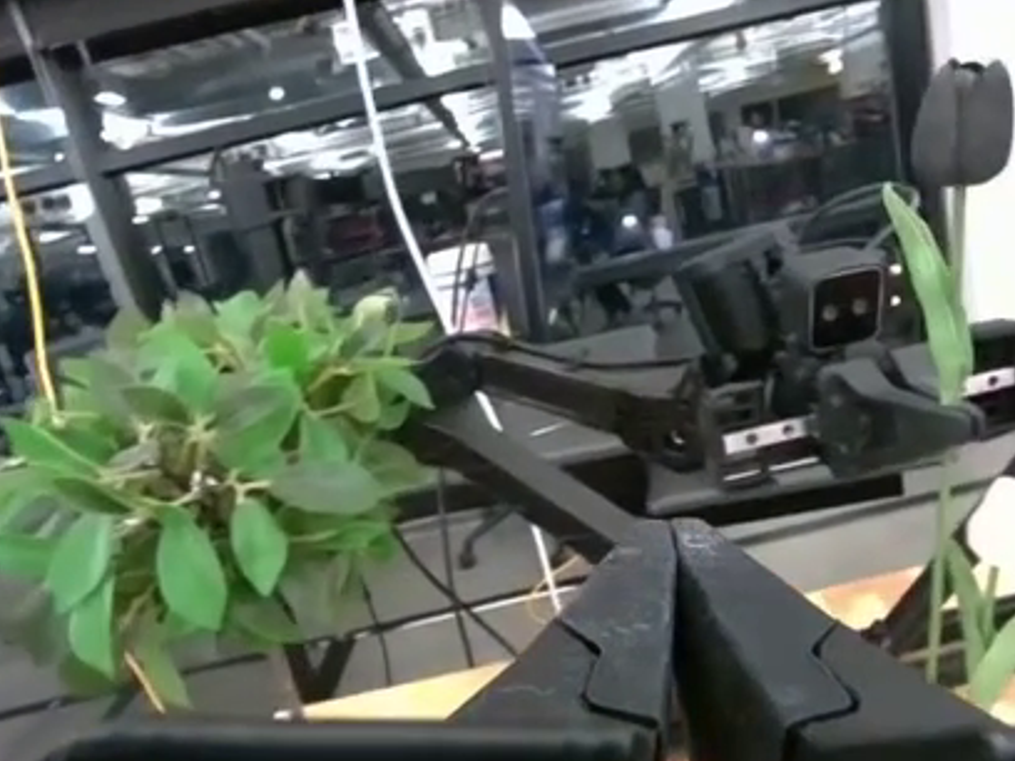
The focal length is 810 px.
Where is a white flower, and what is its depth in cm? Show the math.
Pixel: (1006, 528)
Opposite edges: (1008, 478), (1008, 568)
Span in the image = 568 - 478 = 90 px
Actual span ≈ 4.4 cm
Depth = focal length × actual span / span in the image = 810 × 4.4 / 90 = 39.6 cm
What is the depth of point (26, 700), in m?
2.659
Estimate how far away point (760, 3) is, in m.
3.316
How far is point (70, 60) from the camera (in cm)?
322.6
